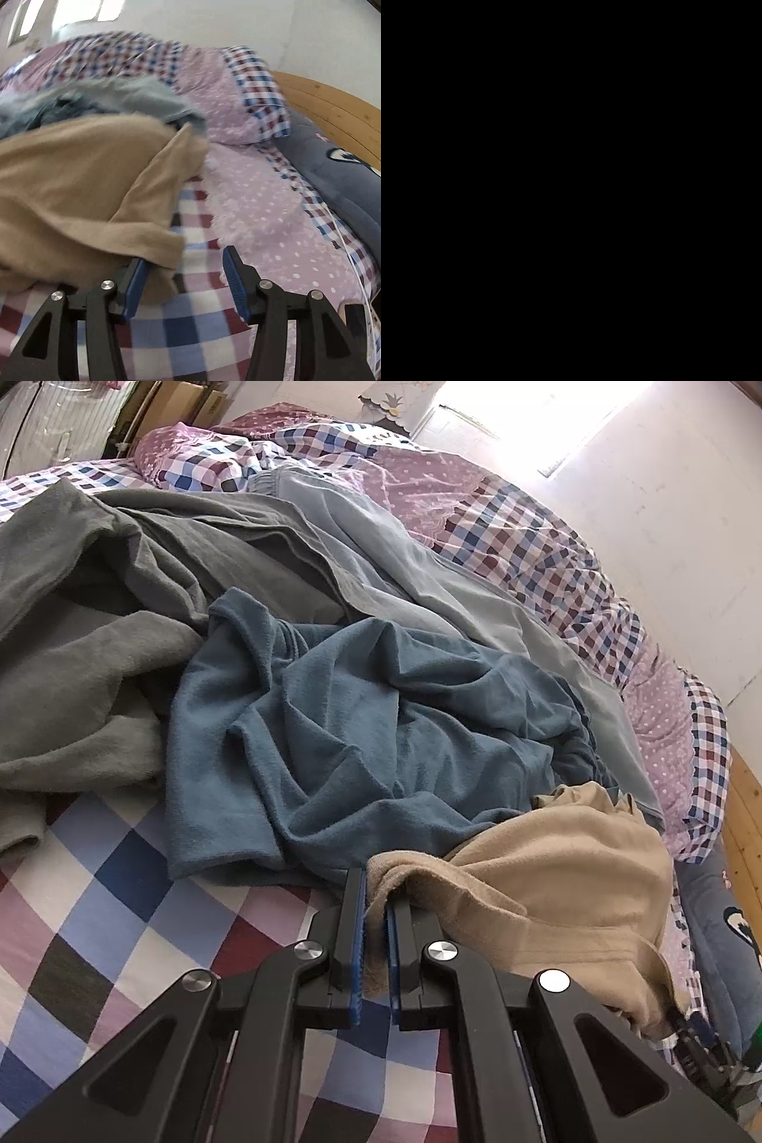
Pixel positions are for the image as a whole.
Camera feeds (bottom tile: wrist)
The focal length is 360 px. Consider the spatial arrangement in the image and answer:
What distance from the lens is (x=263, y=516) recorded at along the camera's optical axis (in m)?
0.27

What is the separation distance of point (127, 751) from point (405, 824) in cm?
11.4

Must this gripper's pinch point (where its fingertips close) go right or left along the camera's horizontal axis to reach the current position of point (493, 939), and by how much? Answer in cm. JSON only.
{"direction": "right", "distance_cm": 4.6}

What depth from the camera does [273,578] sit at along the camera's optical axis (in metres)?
0.21

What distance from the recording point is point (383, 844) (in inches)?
5.89

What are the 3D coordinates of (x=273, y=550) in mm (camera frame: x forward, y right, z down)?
(212, -73, -149)

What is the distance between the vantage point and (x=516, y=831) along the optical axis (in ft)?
0.54

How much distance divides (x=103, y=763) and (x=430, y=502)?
686 mm

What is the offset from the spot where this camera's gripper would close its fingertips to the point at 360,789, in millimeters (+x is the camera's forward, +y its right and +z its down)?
(25, -6, -32)

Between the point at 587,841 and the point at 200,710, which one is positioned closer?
the point at 200,710

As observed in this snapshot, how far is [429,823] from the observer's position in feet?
0.51

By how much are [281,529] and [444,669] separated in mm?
157

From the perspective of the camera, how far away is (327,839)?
0.14 metres

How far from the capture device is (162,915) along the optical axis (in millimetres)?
94

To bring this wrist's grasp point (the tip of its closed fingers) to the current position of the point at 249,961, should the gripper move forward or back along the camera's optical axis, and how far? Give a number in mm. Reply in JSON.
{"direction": "back", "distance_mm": 25}

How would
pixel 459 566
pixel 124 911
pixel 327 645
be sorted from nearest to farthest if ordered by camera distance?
pixel 124 911
pixel 327 645
pixel 459 566

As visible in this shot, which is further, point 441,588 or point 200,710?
point 441,588

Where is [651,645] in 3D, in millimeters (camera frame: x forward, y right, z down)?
(739, 734, -331)

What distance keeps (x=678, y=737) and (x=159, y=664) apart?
0.93 metres

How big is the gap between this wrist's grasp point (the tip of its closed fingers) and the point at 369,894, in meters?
0.02

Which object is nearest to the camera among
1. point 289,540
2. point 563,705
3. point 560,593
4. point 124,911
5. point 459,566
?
point 124,911

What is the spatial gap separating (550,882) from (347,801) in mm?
116

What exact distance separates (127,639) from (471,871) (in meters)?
0.16

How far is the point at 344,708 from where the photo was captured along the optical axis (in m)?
0.19

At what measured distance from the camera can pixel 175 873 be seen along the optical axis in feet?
0.30

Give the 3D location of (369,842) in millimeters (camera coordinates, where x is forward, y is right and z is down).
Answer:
(147, -5, 33)
